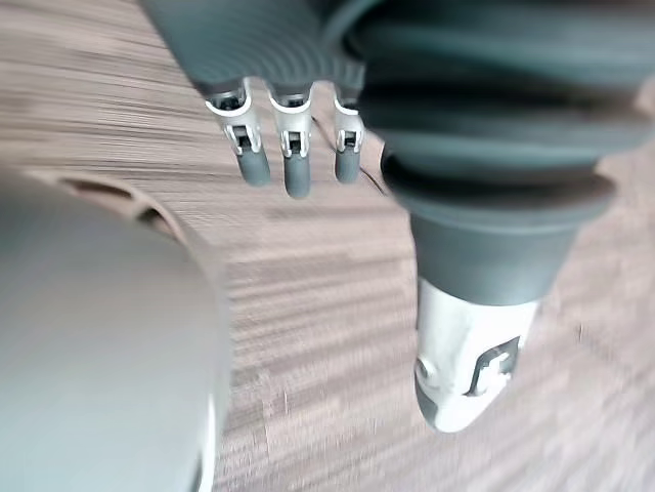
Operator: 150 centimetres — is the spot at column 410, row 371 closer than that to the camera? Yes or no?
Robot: yes
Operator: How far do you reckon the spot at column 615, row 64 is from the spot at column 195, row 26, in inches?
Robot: 4.2 inches
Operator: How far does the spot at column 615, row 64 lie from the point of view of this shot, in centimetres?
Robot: 7.5 centimetres
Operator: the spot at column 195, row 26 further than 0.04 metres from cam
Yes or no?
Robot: yes
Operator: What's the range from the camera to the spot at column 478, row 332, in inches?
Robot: 5.8 inches
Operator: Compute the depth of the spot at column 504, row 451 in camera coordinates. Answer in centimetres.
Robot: 77.1 centimetres
